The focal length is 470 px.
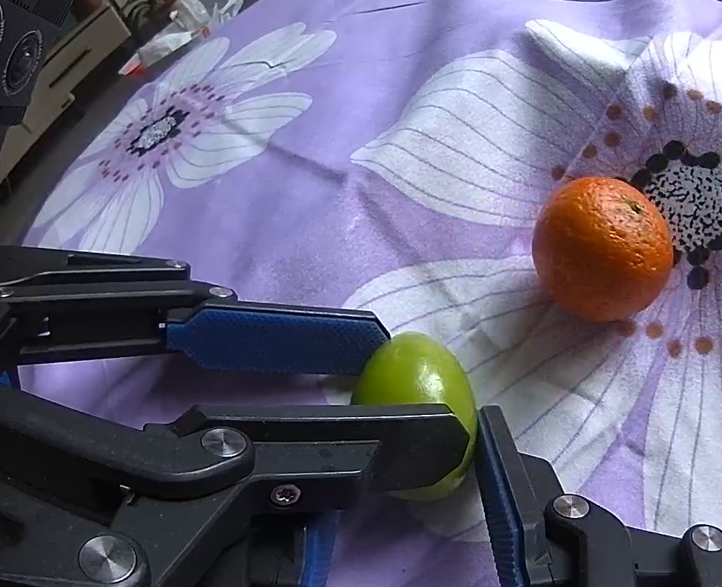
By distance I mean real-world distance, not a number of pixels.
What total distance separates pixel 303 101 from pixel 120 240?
0.12m

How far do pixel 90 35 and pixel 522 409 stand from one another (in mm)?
2095

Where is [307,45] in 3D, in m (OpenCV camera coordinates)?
(-0.039, -0.163, 0.277)

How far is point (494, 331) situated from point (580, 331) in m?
0.03

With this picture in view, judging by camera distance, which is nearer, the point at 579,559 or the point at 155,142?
the point at 579,559

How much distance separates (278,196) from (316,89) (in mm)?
96

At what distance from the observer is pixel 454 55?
180 millimetres

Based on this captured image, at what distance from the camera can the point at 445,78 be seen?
16.9 centimetres

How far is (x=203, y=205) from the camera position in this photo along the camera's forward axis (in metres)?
0.21

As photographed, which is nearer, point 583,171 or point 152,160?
point 583,171

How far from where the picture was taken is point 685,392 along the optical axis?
0.11 meters

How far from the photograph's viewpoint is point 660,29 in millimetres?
155

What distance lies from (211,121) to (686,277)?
0.864ft

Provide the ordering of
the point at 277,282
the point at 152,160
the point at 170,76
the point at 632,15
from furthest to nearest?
the point at 170,76 > the point at 152,160 > the point at 632,15 > the point at 277,282

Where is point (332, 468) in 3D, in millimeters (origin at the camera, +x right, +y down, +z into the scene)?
(-5, 28, 71)

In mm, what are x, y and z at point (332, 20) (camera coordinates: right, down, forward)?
(-25, -192, 290)

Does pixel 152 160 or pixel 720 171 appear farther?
pixel 152 160

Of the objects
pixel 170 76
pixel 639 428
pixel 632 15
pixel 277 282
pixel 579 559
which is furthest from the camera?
pixel 170 76

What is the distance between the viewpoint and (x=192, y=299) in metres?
0.12

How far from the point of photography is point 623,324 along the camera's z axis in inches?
4.91

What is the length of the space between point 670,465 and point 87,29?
7.018ft

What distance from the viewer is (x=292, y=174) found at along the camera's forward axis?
0.593ft

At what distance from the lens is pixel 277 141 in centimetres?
21.2
